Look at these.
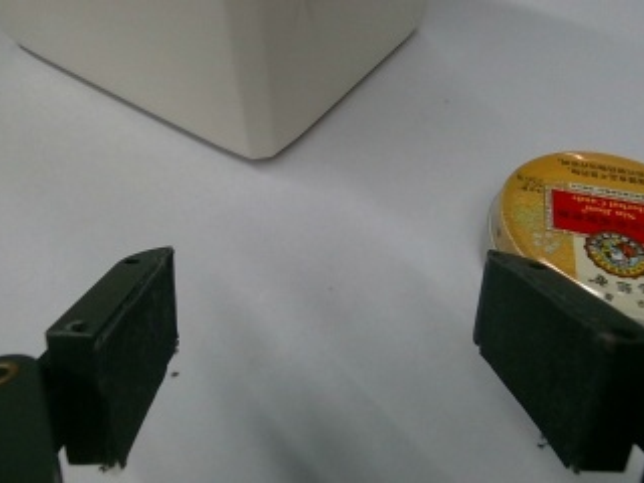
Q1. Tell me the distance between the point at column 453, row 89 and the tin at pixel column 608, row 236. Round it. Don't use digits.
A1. Twelve centimetres.

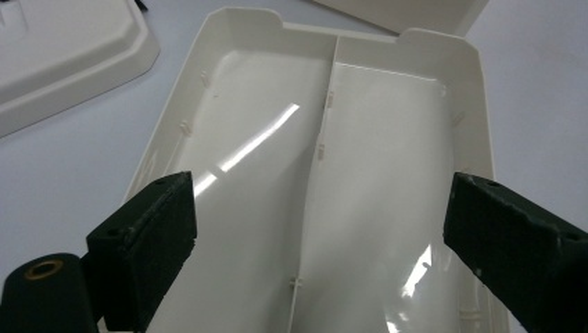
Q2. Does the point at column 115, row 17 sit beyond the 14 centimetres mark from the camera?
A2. Yes.

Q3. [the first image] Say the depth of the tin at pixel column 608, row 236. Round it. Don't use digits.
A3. Fourteen centimetres.

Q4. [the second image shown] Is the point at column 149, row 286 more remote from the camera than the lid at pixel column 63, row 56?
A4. No.

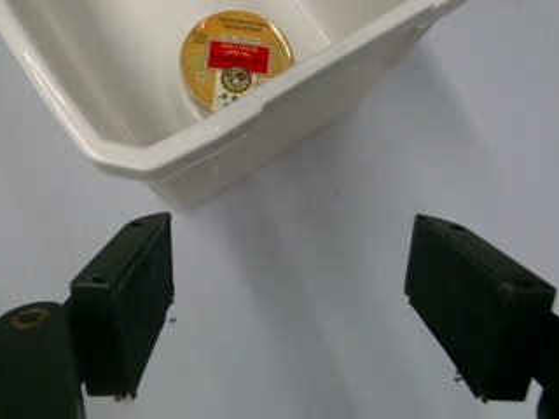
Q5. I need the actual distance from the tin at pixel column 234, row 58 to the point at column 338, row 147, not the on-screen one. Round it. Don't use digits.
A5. Nine centimetres.

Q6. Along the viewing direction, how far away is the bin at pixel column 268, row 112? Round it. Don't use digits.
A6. Twelve centimetres.

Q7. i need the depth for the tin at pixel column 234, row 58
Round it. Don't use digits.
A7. Twenty-two centimetres.

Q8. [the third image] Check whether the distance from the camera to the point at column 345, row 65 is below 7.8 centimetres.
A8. No.

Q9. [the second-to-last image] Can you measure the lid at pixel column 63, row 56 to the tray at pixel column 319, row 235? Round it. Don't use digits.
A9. Eighteen centimetres.

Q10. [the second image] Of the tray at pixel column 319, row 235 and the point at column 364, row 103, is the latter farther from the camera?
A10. Yes.

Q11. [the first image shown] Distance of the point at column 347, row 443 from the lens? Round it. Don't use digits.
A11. Thirteen centimetres.

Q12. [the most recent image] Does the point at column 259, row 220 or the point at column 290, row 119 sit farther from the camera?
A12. The point at column 259, row 220.

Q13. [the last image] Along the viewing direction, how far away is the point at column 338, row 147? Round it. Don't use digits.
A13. Twenty-six centimetres.

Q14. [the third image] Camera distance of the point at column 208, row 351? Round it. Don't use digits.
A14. Twenty-two centimetres.

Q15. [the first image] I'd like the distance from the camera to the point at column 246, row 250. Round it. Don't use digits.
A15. Seventeen centimetres.

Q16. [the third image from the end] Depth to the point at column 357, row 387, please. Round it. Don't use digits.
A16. Fourteen centimetres.

